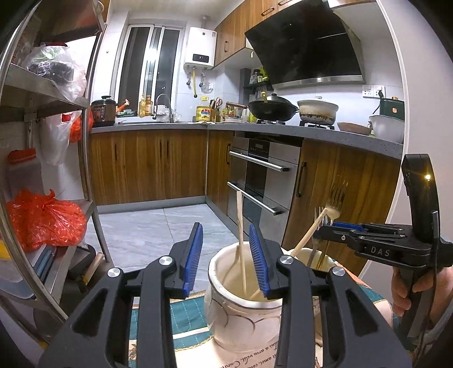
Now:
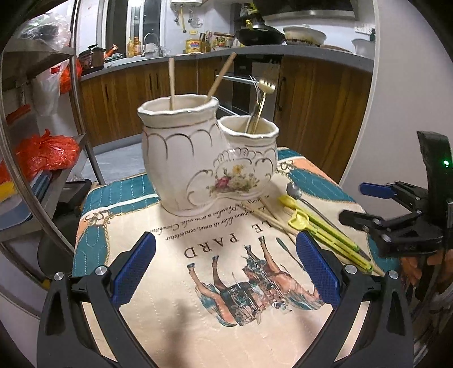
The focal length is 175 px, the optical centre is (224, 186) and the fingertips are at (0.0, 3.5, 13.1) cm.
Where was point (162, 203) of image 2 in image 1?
[218, 342]
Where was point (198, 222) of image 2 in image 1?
[258, 357]
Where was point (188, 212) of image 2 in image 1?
[248, 350]
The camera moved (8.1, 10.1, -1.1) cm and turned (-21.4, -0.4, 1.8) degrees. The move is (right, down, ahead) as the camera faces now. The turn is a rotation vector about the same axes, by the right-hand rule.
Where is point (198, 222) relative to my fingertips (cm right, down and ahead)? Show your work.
Match in image 1: (258, 357)
Lens distortion: too large to triangulate
Depth by eye: about 20.8 cm
Right of the camera: about -3.2 cm
Down from the camera: about 4.5 cm
From the fingertips = (right, down, depth) - fingertips = (-3.2, 4.5, 20.8) - (0.0, 3.5, 13.1) = (-3.2, 1.0, 7.7) cm
Between the fingers? no
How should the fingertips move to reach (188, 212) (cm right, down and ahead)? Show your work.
Match in image 1: (248, 350)
Lens distortion: too large to triangulate
Depth by eye: about 21.2 cm
Right of the camera: about -4.4 cm
Down from the camera: about 3.3 cm
From the fingertips = (right, down, depth) - fingertips = (-4.4, 3.3, 21.2) - (0.0, 3.5, 13.1) = (-4.4, -0.2, 8.1) cm
Between the fingers? no
